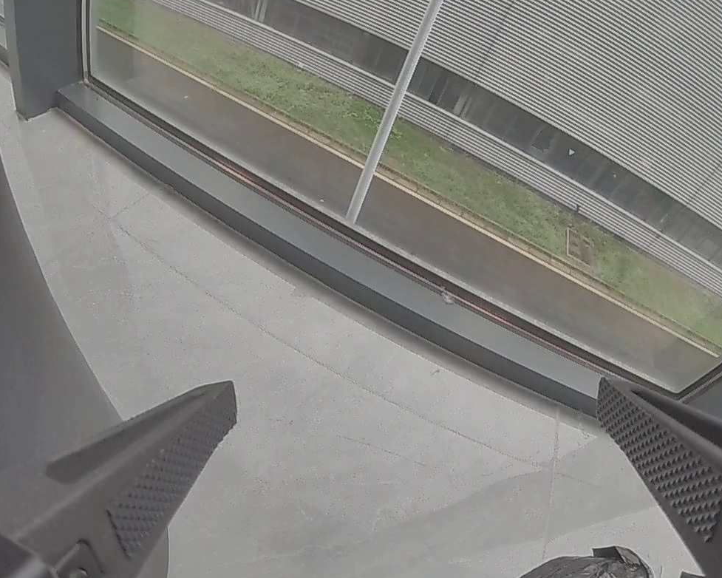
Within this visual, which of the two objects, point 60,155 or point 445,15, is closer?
point 445,15

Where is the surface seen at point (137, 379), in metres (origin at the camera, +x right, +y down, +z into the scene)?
(-0.278, 0.122, 0.459)

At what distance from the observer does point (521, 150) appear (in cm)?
44.4

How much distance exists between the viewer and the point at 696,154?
0.346 meters

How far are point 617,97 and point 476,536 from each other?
0.572m

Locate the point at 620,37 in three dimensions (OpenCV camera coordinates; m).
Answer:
(0.287, -0.268, 0.303)

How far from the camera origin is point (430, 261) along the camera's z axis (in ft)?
2.051

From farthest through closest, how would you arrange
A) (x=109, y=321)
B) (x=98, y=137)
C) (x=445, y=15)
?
(x=98, y=137) > (x=109, y=321) > (x=445, y=15)

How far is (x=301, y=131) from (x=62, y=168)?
1.520ft

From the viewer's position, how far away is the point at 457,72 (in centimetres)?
41.0

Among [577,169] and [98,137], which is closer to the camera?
[577,169]

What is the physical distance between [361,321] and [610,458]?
1.573ft

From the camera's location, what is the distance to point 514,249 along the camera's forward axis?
54.7 centimetres

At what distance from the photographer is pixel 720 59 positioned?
0.863ft

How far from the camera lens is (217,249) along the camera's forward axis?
0.609 metres

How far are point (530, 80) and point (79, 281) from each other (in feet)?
2.191

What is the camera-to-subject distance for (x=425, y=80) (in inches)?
17.03

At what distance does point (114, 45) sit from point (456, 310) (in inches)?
32.43

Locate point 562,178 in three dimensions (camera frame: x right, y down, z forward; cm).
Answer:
(26.5, -13.8, 44.6)

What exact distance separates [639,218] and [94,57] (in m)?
1.062

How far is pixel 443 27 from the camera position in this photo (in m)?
0.379

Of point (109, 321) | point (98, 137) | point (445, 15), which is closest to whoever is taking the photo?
point (445, 15)
